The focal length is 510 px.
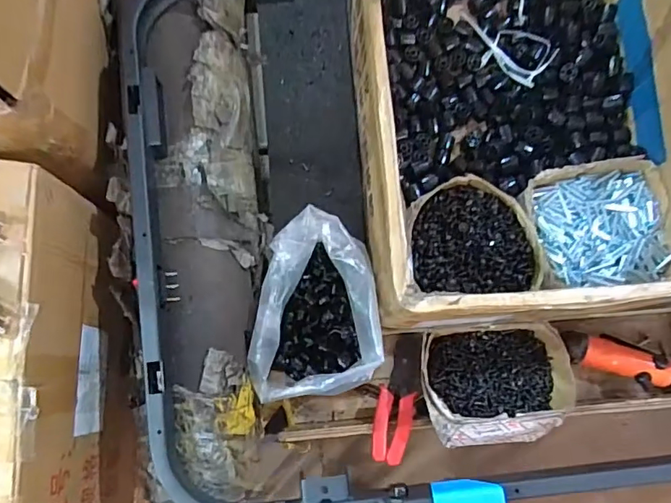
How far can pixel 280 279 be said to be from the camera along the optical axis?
49.1 centimetres

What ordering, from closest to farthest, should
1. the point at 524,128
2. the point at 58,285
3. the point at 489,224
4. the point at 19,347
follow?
the point at 19,347
the point at 58,285
the point at 489,224
the point at 524,128

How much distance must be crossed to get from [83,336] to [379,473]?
102.8 cm

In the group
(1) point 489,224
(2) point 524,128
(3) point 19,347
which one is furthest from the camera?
(2) point 524,128

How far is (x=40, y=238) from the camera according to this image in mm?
395

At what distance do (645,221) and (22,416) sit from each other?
0.66 meters

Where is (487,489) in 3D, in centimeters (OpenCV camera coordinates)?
(11.4, 17.9, 36.5)

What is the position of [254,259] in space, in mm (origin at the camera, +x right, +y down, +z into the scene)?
(-81, 10, 509)

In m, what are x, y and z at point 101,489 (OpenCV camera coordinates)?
(-0.237, 0.241, 0.487)

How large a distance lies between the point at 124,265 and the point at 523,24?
0.59 metres

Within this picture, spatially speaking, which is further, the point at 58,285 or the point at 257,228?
the point at 257,228

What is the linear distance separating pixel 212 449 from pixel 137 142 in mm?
271

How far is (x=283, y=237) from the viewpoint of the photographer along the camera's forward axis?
1.684ft

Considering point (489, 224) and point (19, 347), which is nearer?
point (19, 347)

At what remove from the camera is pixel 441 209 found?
1.980ft

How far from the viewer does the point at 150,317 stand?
0.41m

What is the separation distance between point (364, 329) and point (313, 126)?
0.32 m

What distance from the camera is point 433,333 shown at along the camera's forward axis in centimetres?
62.6

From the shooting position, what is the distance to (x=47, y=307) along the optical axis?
1.301ft

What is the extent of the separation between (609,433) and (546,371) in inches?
36.64

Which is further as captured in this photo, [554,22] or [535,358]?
[554,22]

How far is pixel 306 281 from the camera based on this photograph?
58.4 cm

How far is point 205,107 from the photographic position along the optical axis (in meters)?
0.48
